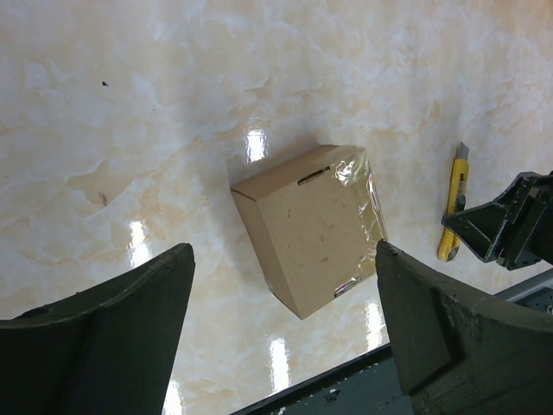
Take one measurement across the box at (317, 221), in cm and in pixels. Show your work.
Actual size ≈ 12.0 cm
Endpoints: (293, 159), (345, 290)
Size in pixels = √((345 − 293)² + (290 − 159)²) = 141 px
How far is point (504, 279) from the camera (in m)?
0.51
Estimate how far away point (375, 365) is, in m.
0.41
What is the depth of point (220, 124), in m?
0.28
